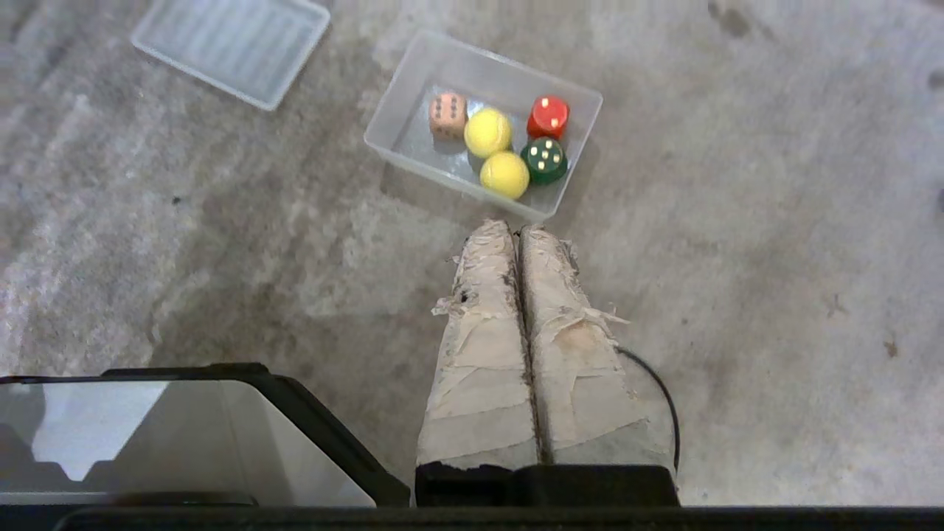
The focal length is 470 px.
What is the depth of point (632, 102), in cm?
66.8
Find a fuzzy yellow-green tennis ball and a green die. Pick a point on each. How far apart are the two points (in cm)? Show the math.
Fuzzy yellow-green tennis ball: pixel (503, 175), depth ≈ 60.0 cm
Green die: pixel (542, 153), depth ≈ 60.5 cm
Offset across the image ≈ 5.9 cm
Depth offset = 60.5 − 60.0 = 0.5 cm
Total distance = √(offset across the image² + depth offset²) = √(5.9² + 0.5²) = 5.9 cm
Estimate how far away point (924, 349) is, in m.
0.60
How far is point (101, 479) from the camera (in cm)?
38.4
